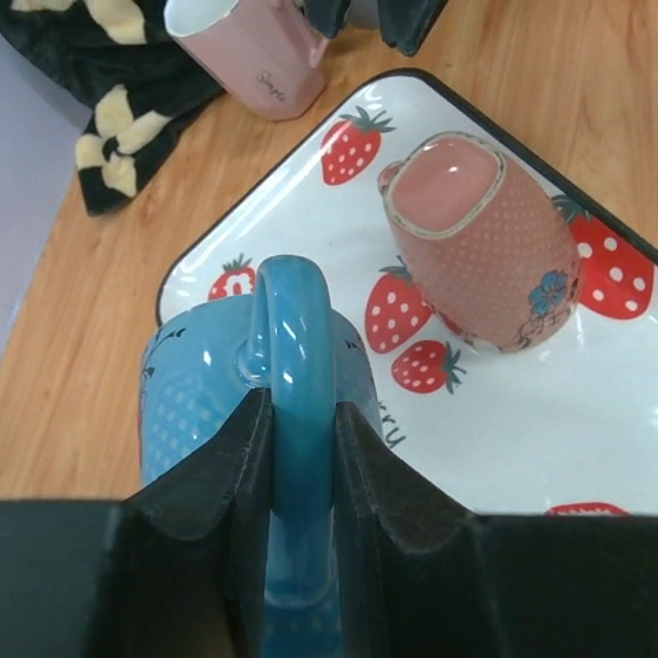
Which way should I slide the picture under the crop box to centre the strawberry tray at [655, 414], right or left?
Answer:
left
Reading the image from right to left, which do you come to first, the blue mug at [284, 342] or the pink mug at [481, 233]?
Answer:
the pink mug
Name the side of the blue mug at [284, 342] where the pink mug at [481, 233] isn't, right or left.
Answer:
left
